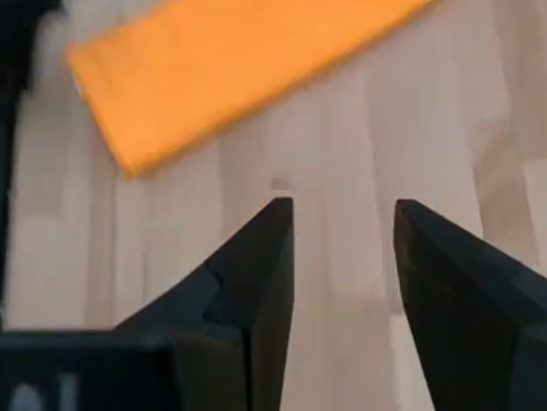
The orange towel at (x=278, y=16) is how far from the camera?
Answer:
I'd say 51 cm.
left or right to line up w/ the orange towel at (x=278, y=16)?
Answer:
I'd say left.
